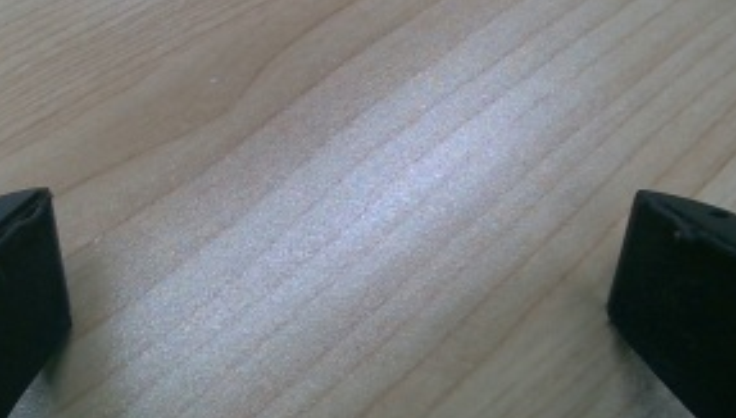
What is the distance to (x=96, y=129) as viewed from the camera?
0.10 metres

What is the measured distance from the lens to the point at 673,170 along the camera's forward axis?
0.12 m

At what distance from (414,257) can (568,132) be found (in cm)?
4.3

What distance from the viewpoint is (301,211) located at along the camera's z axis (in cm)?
10.4

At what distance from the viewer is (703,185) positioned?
11.6cm

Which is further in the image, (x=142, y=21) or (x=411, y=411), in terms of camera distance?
(x=142, y=21)

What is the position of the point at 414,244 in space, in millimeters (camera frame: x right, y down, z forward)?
(8, 7, 104)

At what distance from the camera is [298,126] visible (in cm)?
11.1

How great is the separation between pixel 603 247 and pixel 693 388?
0.04 meters

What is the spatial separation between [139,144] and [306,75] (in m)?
0.04

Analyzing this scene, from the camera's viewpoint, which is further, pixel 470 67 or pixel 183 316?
pixel 470 67

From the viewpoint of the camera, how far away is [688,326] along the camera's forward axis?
3.05 inches

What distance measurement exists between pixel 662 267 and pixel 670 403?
0.03 meters

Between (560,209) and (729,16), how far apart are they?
2.64 inches

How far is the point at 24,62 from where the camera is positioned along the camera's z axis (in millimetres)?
109

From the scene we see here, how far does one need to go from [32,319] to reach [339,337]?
1.89 inches

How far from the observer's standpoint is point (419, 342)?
3.81 inches

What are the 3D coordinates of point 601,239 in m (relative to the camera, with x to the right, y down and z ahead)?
(0.043, 0.006, 0.109)

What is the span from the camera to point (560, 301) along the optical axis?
10.3cm

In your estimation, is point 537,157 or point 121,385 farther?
point 537,157

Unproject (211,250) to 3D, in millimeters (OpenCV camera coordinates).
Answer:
(-29, 7, 98)
